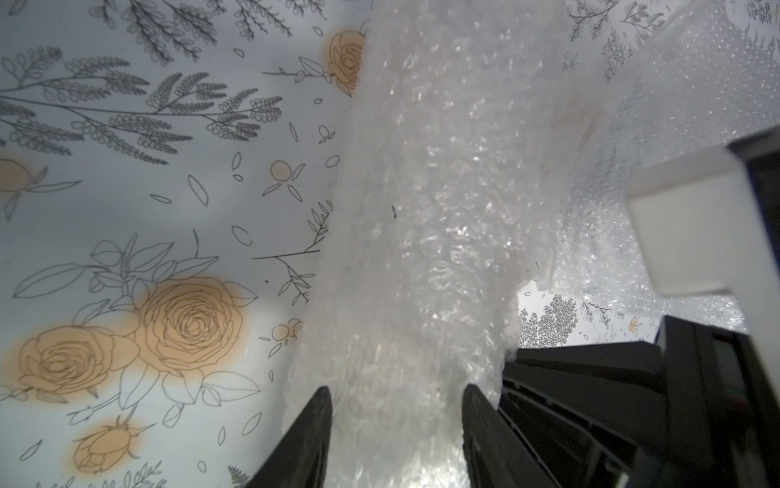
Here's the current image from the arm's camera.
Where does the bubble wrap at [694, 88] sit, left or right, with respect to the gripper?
Right.
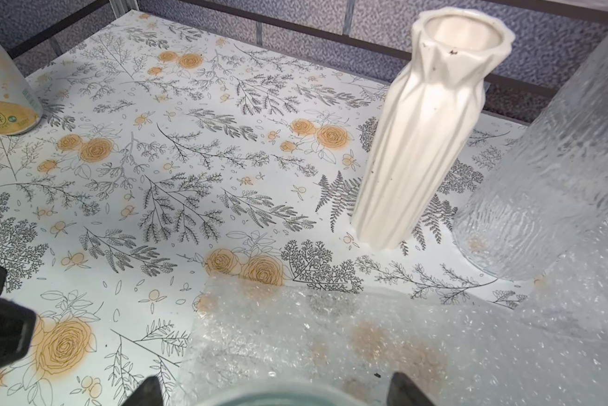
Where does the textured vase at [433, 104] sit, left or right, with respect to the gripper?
Right.
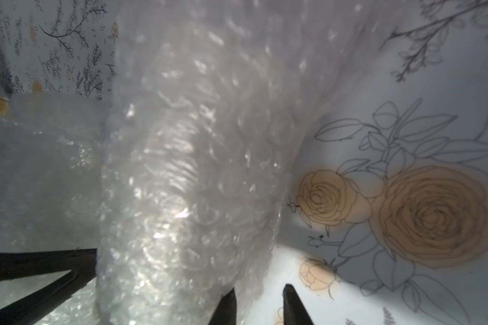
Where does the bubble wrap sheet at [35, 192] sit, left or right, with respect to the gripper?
Left.
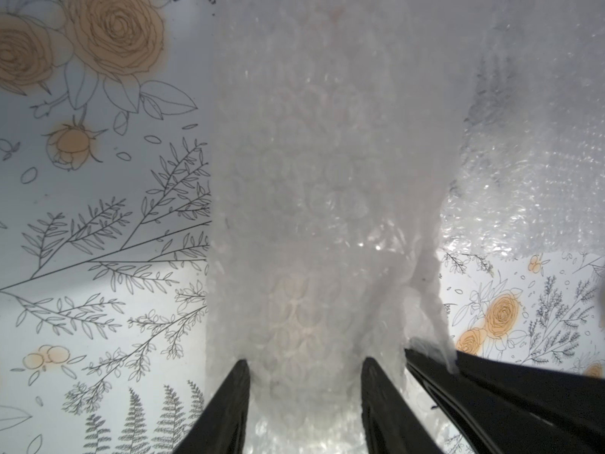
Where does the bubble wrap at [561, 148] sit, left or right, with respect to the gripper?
Right.
